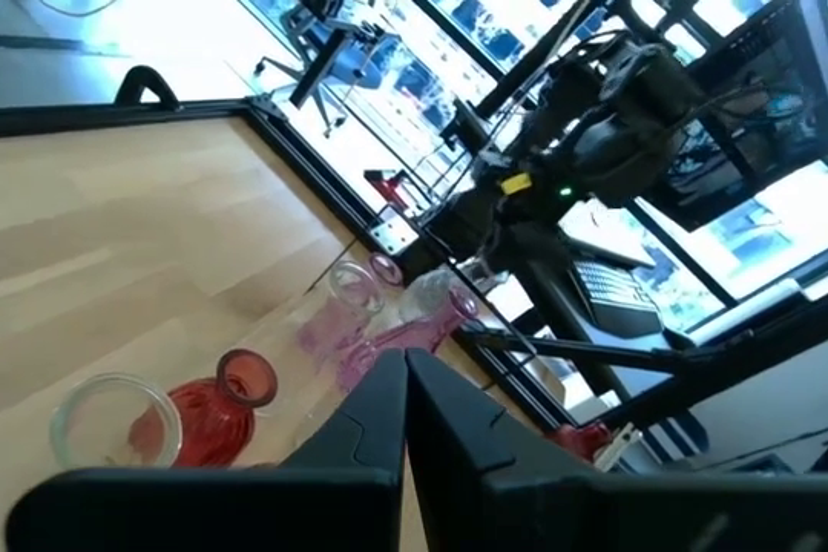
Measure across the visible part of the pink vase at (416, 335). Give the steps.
Actual size ~ 15.6 cm
Endpoints: (337, 383), (474, 301)
Apparent size = sqrt((474 - 337)**2 + (383 - 301)**2) = 160 px
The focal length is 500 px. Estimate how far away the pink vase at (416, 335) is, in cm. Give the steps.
Depth = focal length * actual size / apparent size = 500 * 15.6 / 160 = 48.8 cm
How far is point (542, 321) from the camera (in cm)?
102.8
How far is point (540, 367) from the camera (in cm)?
86.2
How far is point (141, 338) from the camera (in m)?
0.43
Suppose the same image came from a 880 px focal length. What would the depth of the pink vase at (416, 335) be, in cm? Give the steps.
Depth = focal length * actual size / apparent size = 880 * 15.6 / 160 = 85.8 cm
